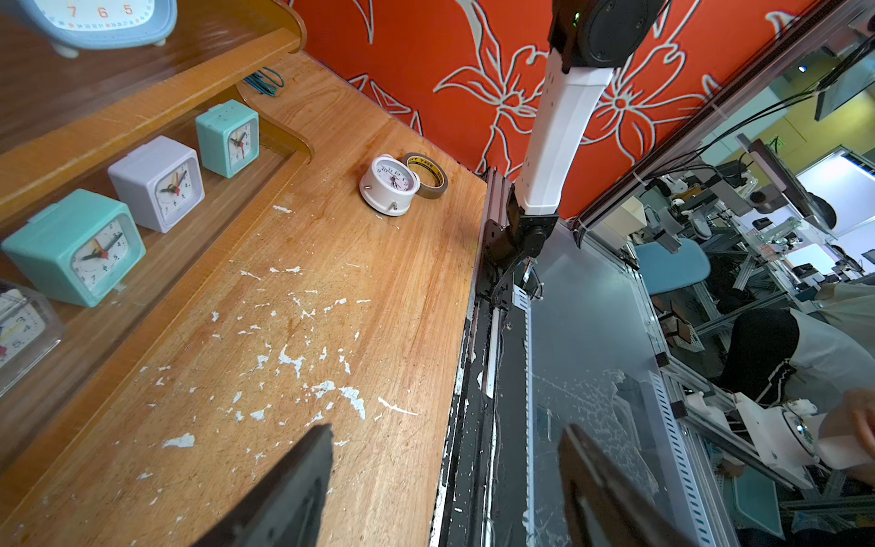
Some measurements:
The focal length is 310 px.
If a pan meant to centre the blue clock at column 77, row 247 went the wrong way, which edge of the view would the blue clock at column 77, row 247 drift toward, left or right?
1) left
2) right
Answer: 1
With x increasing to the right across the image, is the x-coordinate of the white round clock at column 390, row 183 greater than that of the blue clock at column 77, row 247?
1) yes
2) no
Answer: 1
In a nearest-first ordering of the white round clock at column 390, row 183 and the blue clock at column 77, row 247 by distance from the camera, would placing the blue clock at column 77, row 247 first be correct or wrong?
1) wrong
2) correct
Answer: 2
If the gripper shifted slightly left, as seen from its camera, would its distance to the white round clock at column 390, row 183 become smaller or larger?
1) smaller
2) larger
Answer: 1
